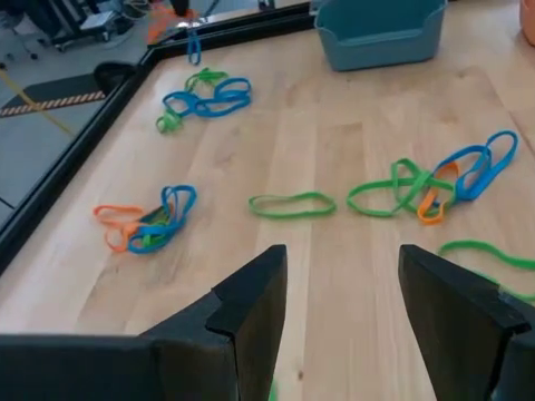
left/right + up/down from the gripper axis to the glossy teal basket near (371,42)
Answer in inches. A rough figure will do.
2 inches to the right, then 4 inches up
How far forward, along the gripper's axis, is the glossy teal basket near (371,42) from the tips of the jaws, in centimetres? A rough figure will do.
37 centimetres
